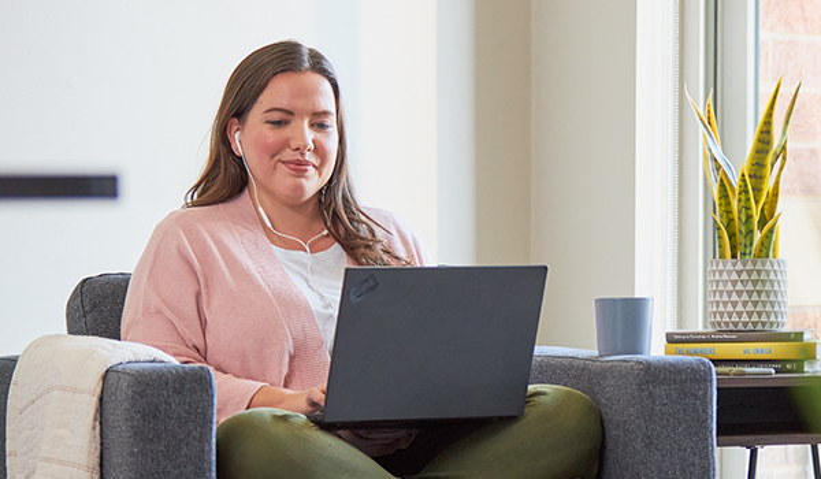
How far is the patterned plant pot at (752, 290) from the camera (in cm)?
388.2
